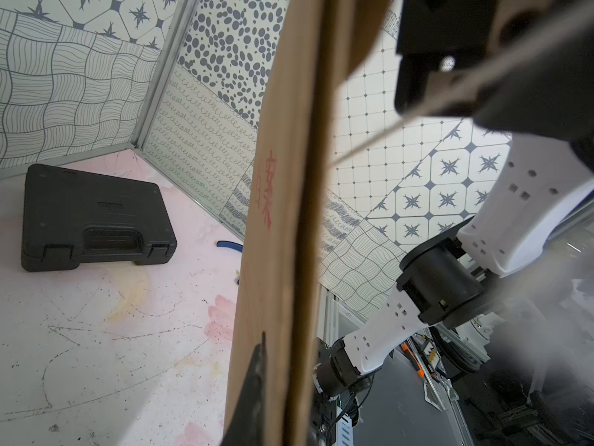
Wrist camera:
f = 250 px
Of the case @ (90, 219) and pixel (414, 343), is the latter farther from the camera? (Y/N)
Y

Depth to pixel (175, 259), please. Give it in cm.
Roughly 54.1 centimeters from the viewpoint.

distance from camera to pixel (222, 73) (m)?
It's roughly 0.655 meters from the lens.

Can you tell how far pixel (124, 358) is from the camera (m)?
I'd say 0.362 meters.

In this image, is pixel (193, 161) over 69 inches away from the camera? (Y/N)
N

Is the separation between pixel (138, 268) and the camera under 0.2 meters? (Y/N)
N

